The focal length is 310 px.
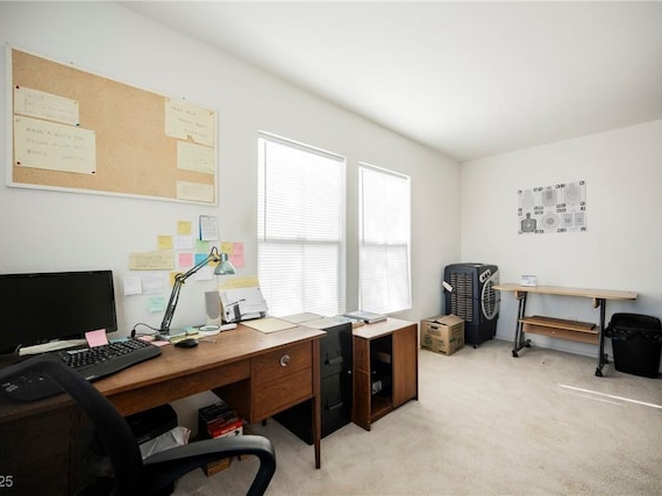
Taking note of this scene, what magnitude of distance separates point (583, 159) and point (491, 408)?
311 centimetres

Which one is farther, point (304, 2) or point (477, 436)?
point (477, 436)

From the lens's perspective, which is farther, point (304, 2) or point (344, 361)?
point (344, 361)

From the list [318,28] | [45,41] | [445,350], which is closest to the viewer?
[45,41]

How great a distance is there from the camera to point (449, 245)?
444cm

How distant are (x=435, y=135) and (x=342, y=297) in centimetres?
224

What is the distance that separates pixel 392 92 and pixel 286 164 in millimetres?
1107

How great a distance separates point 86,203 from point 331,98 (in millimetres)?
2064

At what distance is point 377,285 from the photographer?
11.0ft

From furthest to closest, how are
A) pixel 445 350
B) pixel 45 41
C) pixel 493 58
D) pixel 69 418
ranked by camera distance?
pixel 445 350, pixel 493 58, pixel 45 41, pixel 69 418

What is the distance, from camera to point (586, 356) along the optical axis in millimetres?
3623

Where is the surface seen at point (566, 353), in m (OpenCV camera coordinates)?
(2.76, 1.25, 3.71)

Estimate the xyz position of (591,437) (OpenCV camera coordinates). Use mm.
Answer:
(1681, 1227, 2043)

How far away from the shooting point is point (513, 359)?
3.50 m

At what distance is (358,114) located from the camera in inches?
121

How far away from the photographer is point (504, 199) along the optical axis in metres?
4.27

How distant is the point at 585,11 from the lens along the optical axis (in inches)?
70.0

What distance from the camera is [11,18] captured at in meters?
1.35

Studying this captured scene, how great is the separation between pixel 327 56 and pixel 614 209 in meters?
3.54

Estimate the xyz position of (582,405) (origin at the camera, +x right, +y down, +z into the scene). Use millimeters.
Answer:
(1948, 1230, 2452)

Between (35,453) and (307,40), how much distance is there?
2.27m

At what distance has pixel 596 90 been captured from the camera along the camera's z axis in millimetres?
2639

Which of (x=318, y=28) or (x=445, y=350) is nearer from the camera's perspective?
(x=318, y=28)
